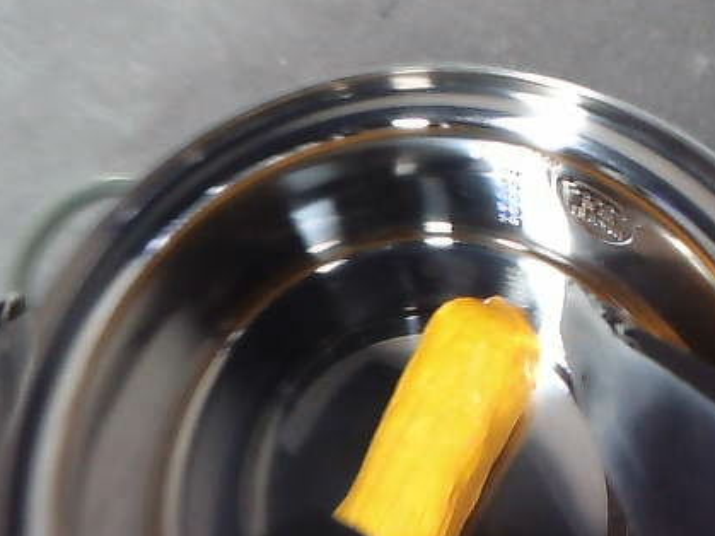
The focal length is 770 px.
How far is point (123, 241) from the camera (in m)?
0.259
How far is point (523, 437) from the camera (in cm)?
27.3
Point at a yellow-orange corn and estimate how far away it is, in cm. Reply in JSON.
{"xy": [454, 429], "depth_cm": 24.0}
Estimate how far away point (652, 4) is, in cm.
42.3
